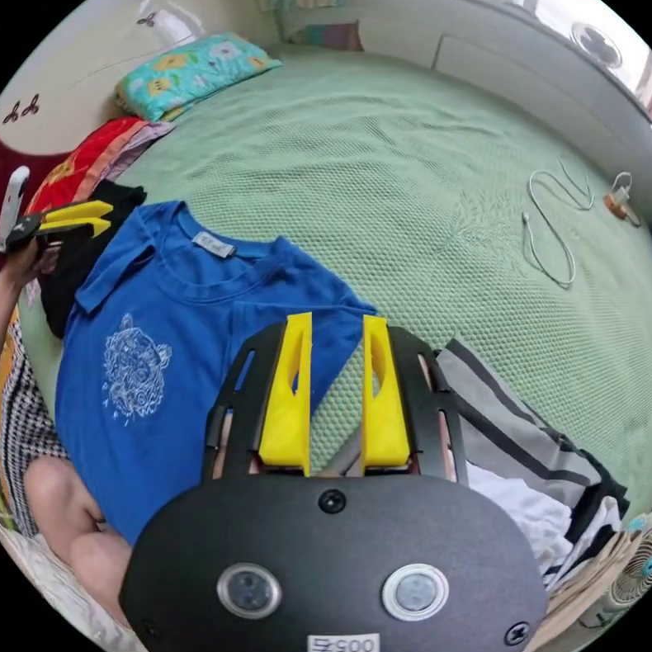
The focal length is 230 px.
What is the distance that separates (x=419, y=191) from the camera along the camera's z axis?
0.280 m

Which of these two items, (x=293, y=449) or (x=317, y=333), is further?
(x=317, y=333)

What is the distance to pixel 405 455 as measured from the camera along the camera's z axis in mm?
59

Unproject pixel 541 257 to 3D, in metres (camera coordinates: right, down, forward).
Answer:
(0.318, -0.104, 0.240)

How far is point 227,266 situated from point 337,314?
14.3 cm

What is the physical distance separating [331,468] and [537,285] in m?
0.327

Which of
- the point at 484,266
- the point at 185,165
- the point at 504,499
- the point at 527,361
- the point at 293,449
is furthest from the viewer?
the point at 185,165

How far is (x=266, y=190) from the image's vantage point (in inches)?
11.56

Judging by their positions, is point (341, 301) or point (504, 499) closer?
point (504, 499)

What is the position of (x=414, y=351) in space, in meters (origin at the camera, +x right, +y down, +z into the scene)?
(0.037, 0.011, 0.091)

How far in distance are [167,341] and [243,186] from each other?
23.9 cm

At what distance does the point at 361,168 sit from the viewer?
295mm

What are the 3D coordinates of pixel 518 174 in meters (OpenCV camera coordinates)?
(0.389, -0.314, 0.307)

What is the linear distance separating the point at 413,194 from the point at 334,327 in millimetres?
225

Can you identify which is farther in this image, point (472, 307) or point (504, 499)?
point (472, 307)

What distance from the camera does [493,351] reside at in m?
0.204

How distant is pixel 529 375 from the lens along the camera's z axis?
0.628 feet

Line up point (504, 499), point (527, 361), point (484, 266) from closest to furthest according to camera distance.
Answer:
point (504, 499), point (527, 361), point (484, 266)

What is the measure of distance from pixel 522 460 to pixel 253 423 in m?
0.221

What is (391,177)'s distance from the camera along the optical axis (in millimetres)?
289

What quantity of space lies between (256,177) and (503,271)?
14.44 inches

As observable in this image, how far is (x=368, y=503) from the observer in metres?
0.044

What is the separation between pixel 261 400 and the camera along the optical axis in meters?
0.076
